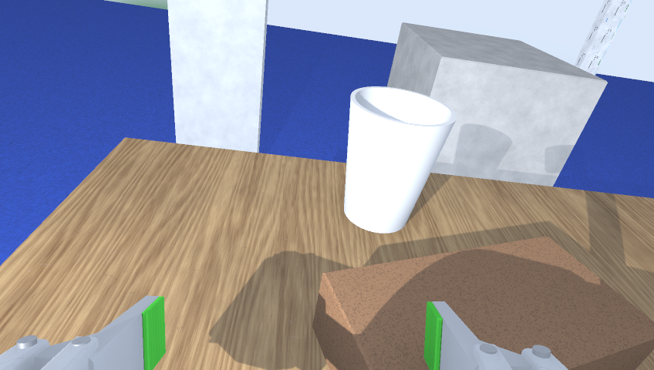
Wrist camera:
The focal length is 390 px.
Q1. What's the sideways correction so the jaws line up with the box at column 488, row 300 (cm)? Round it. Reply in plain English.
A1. Compared with the fingertips, the box sits off to the side by 9 centimetres to the right.

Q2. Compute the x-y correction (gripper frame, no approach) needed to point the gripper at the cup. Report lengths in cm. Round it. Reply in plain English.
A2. To face the cup head-on, the hand should translate 5 centimetres to the right and 6 centimetres up.

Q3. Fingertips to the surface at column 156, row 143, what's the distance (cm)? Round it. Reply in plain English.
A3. The gap between the jaw tips and the surface at column 156, row 143 is about 26 centimetres.

